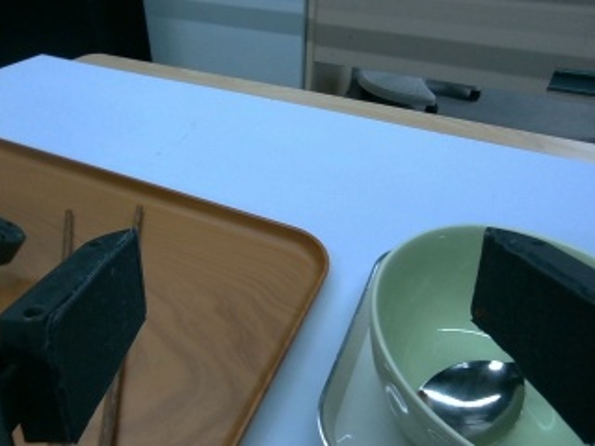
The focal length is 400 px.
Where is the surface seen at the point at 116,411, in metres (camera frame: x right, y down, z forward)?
(-0.087, 0.090, 0.186)

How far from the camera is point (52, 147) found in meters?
0.385

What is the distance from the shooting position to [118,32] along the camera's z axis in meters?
1.437

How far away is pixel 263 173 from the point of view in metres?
0.361

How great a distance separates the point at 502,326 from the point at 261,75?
5.295ft

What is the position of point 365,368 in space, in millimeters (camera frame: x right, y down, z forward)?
(35, 77, 213)

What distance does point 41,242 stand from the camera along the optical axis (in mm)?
274

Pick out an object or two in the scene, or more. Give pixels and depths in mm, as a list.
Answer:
- metal spoon (471, 394): 177 mm
- green bowl (428, 279): 208 mm

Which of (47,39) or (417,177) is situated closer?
(417,177)

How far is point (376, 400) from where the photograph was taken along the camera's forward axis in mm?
200

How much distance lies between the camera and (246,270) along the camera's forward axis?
0.863 feet

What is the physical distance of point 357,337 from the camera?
0.216 meters

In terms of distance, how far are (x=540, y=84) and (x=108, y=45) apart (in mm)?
1452

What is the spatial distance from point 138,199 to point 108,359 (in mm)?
265

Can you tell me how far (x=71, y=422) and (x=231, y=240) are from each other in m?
0.225

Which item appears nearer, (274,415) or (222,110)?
(274,415)

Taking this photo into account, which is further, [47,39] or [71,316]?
[47,39]

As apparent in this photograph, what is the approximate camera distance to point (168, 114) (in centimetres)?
45.1
